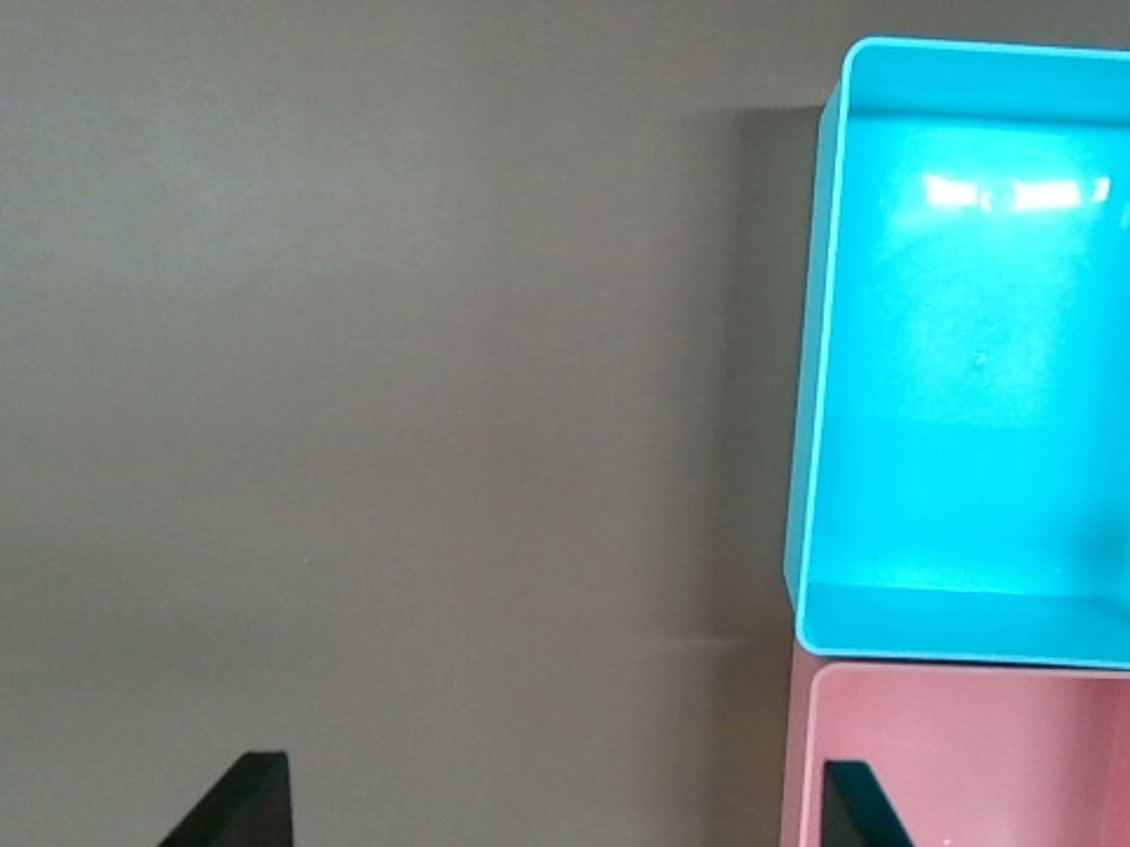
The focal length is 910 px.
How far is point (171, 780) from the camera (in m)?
0.614
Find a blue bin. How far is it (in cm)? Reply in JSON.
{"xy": [1056, 232], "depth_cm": 56.0}
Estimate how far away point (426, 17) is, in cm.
54.0
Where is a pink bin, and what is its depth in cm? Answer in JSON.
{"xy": [1077, 784], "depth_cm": 60.7}
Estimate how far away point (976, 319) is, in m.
0.567
